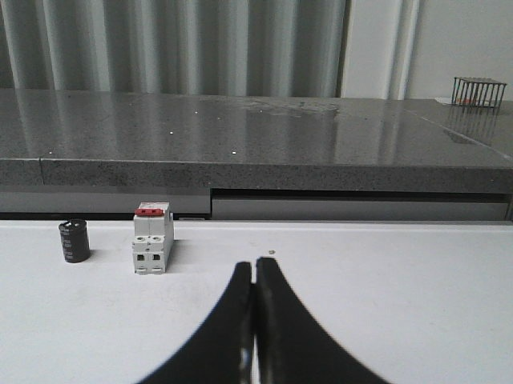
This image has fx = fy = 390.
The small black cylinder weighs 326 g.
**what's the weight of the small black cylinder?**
326 g

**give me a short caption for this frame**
Two small objects on a white surface

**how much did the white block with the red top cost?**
Can't tell price from a photo.

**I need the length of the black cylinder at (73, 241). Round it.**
About 2 in.

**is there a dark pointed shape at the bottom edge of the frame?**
Yes, a dark pointed shape comes up from the bottom edge.

